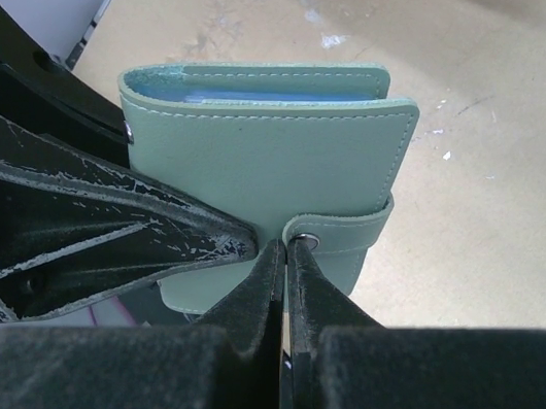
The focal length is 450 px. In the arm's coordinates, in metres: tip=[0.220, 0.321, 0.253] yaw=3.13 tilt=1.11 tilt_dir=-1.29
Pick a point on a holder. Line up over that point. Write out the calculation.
Holder: at (268, 159)
Spot straight below the gripper: (442, 254)
Error right in the image ≈ 0.011 m, ignoring height (the point only appears left of the landing spot because of the viewpoint)
Error up in the image ≈ 0.024 m
Image right, in the arm's axes = (cos(yaw), sin(yaw)) = (cos(3.13), sin(3.13)) = (-1.000, 0.012)
Image up, in the arm's axes = (-sin(yaw), cos(yaw)) = (-0.012, -1.000)
Move = error right * image right + error up * image up = 0.011 * (-1.000, 0.012) + 0.024 * (-0.012, -1.000) = (-0.011, -0.024) m
Goal = tip + move = (0.220, 0.321) + (-0.011, -0.024) = (0.209, 0.297) m
Distance to move = sqrt((-0.011)^2 + (-0.024)^2) = 0.026 m
Lined up before moving (within 0.02 m)? 0.026 >= 0.02, so no
